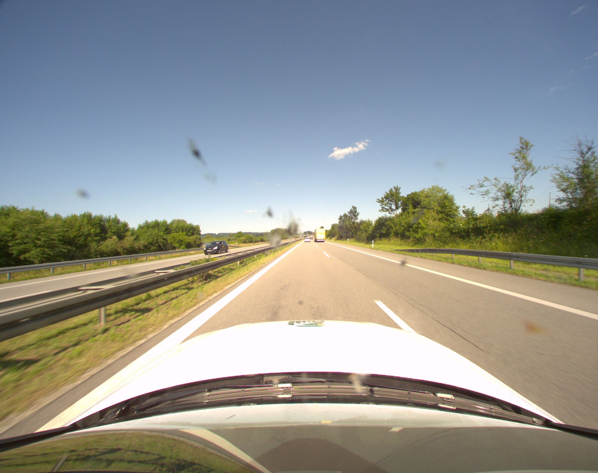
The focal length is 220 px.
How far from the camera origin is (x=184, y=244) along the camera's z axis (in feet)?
149

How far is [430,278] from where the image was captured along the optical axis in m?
7.86

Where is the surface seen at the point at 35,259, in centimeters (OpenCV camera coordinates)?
(-2383, 215, 1994)

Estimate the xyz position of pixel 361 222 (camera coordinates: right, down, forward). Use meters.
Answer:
(14.14, -2.96, 54.20)

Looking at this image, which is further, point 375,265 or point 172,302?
point 375,265

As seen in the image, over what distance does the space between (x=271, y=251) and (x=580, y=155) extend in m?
21.8

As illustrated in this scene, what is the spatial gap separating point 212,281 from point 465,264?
11.8 m

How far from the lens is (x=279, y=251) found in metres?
24.2

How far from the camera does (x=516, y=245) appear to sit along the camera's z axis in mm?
12973

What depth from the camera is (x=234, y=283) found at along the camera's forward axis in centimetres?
764

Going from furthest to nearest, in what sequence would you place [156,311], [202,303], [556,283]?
[556,283], [202,303], [156,311]

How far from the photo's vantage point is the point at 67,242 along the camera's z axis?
2448 cm

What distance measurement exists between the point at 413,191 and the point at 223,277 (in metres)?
65.1

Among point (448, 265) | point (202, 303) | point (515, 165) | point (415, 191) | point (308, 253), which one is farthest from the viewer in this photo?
point (415, 191)

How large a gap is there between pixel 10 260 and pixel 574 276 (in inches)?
1445

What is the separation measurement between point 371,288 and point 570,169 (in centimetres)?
1356

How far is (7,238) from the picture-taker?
764 inches

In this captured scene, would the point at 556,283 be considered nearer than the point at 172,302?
No

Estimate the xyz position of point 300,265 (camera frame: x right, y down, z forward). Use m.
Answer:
(-0.12, 1.64, 12.51)

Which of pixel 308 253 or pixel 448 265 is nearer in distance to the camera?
pixel 448 265

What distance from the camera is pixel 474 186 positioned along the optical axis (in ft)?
52.9

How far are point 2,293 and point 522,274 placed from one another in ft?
63.9

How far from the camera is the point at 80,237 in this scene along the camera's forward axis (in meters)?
25.8
